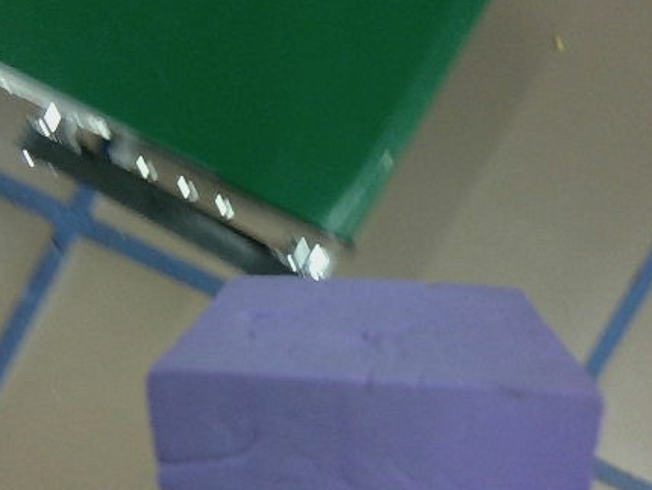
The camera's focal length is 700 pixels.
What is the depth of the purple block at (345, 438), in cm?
9.4
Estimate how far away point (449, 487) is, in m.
0.096
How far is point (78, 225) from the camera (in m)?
0.293
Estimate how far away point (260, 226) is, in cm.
27.8
